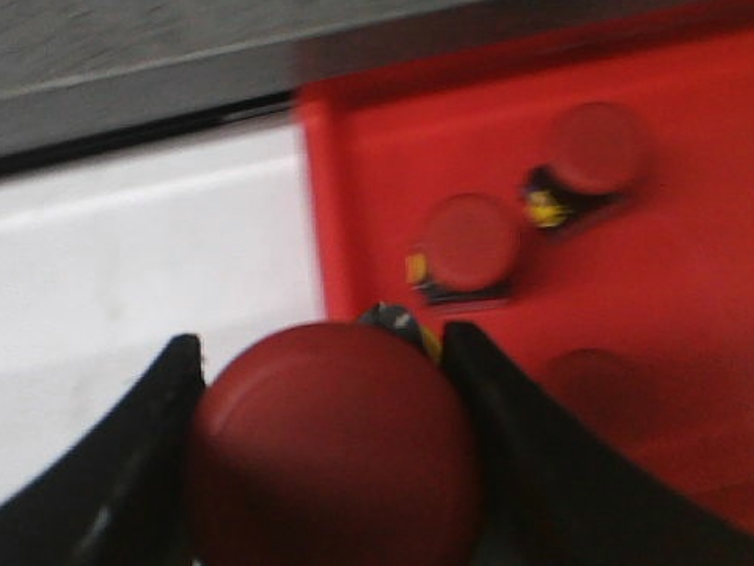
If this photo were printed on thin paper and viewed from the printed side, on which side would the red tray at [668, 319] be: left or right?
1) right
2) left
1)
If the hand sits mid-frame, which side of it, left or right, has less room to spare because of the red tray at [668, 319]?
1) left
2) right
2)
